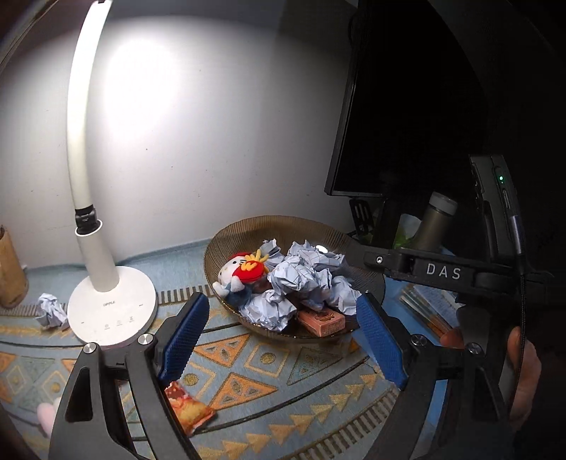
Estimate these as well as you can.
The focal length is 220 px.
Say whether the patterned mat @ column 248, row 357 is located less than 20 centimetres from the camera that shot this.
no

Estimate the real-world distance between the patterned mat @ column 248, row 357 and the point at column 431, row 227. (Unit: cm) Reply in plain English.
Taking depth into account, the patterned mat @ column 248, row 357 and the point at column 431, row 227 are 43.9 centimetres apart.

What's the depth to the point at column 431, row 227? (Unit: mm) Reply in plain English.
The point at column 431, row 227 sits 397 millimetres from the camera.

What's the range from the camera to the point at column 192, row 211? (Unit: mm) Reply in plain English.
Seen from the camera, the point at column 192, row 211 lies at a depth of 347 millimetres.

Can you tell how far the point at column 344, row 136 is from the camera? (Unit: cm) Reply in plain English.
The camera sees the point at column 344, row 136 at a depth of 28.0 centimetres.

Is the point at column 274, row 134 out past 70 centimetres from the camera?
no

